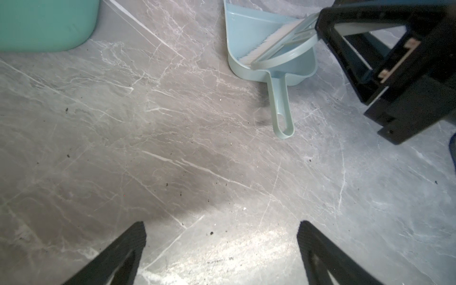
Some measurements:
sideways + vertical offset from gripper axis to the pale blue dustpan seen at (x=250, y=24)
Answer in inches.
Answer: right: 1.7 in / up: 4.8 in
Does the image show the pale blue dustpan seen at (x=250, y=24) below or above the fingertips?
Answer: above
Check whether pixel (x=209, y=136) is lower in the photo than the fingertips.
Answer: no
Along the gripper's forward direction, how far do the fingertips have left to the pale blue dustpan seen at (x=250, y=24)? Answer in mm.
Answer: around 210 mm
